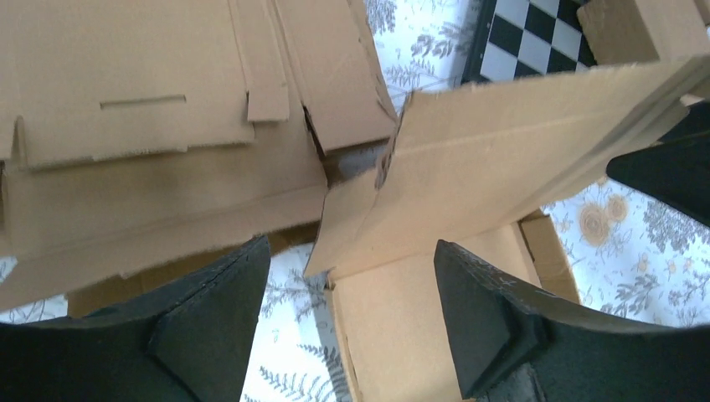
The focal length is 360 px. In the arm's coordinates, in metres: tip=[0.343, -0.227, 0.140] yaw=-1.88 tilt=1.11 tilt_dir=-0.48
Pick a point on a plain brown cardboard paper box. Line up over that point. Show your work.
Plain brown cardboard paper box: at (494, 148)
Where the gripper would land: (312, 259)
Gap right in the image: about 0.073 m
Gap up in the image: about 0.052 m
Image right, in the arm's axes = (cos(yaw), sin(yaw)) = (cos(-1.88), sin(-1.88)) = (-0.304, -0.953)
Image up, in the arm's axes = (-sin(yaw), cos(yaw)) = (0.953, -0.304)
Move = gap right * image right + gap up * image up = 0.073 * (-0.304, -0.953) + 0.052 * (0.953, -0.304) = (0.027, -0.085) m
New position = tip + move = (0.343, -0.227) + (0.027, -0.085) = (0.370, -0.312) m
Distance to move = sqrt(0.027^2 + (-0.085)^2) = 0.089 m
Lined up already (within 0.02 m)? 0.089 >= 0.02, so no
